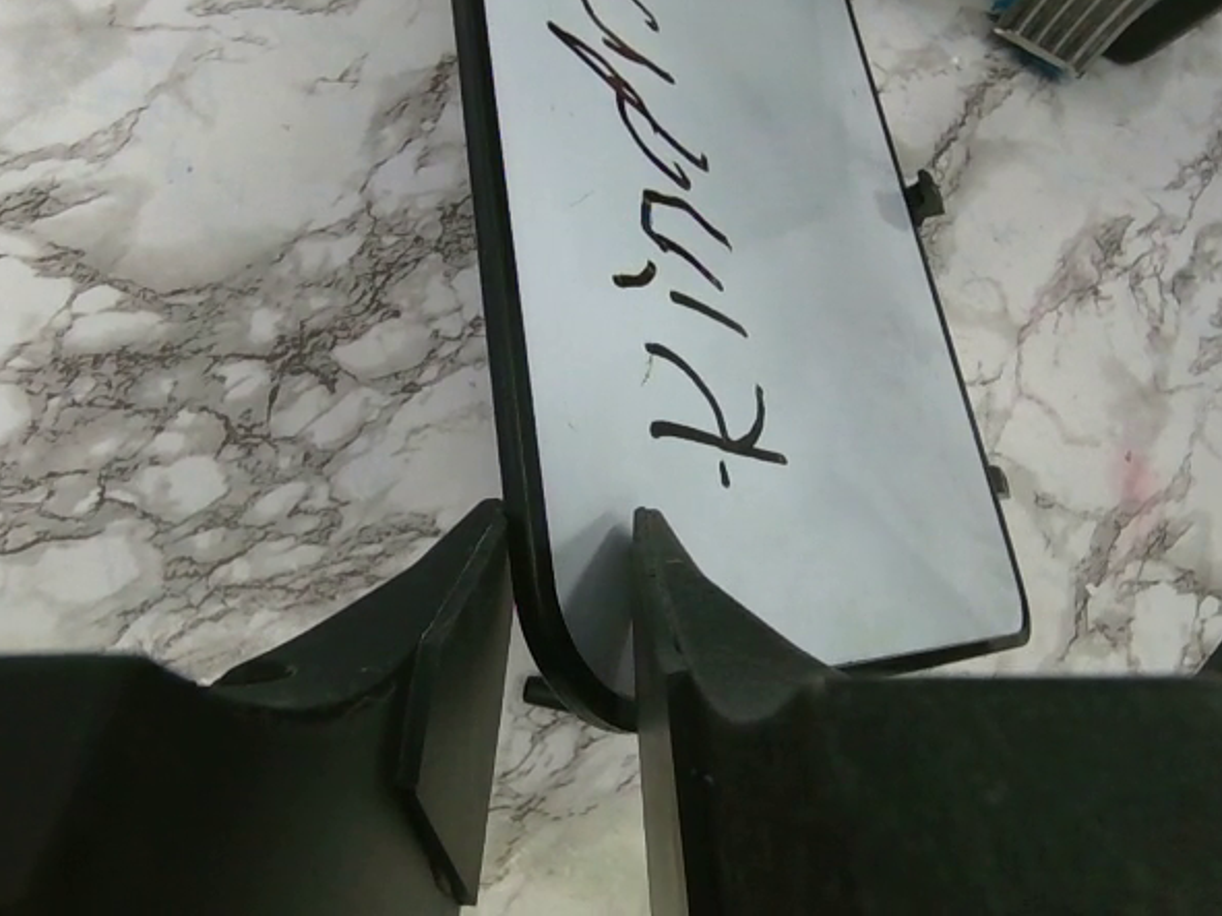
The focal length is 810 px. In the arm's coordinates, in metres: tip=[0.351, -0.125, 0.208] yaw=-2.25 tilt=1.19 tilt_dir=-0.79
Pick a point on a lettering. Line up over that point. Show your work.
Lettering: at (656, 193)
Spot straight below the gripper: (564, 531)
Offset right in the image ≈ 0.027 m
Offset up in the image ≈ 0.089 m
Image right, in the arm's axes = (cos(yaw), sin(yaw)) = (cos(-2.25), sin(-2.25)) = (-0.628, -0.778)
Image up, in the arm's axes = (-sin(yaw), cos(yaw)) = (0.778, -0.628)
Move = offset right × image right + offset up × image up = 0.027 × (-0.628, -0.778) + 0.089 × (0.778, -0.628) = (0.052, -0.077) m
Goal = tip + move = (0.351, -0.125) + (0.052, -0.077) = (0.403, -0.202) m
Distance to move = √(0.052² + (-0.077)²) = 0.093 m
Lined up before moving (within 0.02 m)? 0.093 ≥ 0.02, so no
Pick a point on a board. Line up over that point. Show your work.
Board: at (757, 234)
Spot straight below the gripper: (564, 531)
Offset right in the image ≈ 0.065 m
Offset up in the image ≈ 0.095 m
Image right, in the arm's axes = (cos(yaw), sin(yaw)) = (cos(-2.25), sin(-2.25)) = (-0.628, -0.778)
Image up, in the arm's axes = (-sin(yaw), cos(yaw)) = (0.778, -0.628)
Move = offset right × image right + offset up × image up = 0.065 × (-0.628, -0.778) + 0.095 × (0.778, -0.628) = (0.033, -0.110) m
Goal = tip + move = (0.351, -0.125) + (0.033, -0.110) = (0.384, -0.235) m
Distance to move = √(0.033² + (-0.110)²) = 0.115 m
Lined up before moving (within 0.02 m)? 0.115 ≥ 0.02, so no
